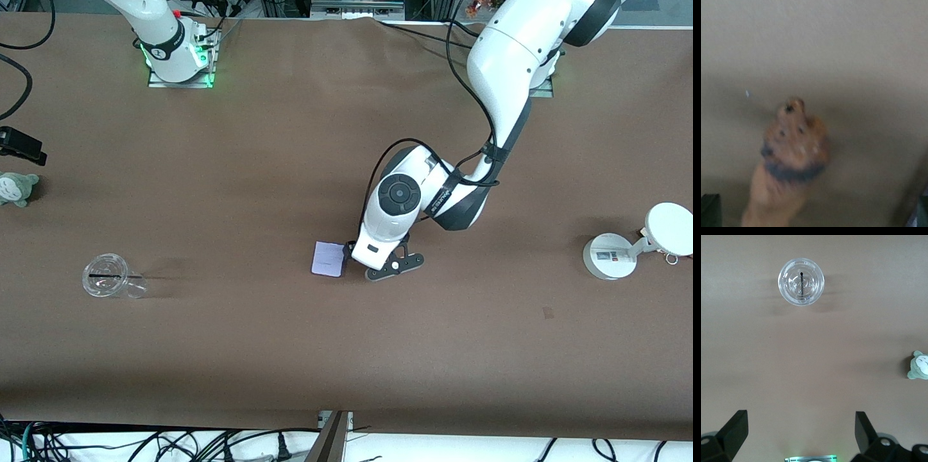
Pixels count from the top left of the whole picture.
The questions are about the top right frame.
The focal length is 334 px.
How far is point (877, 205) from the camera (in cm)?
23.2
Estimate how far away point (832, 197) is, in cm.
22.9
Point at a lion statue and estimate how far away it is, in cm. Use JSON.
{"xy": [781, 189], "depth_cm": 18.0}
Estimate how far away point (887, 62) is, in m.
0.219
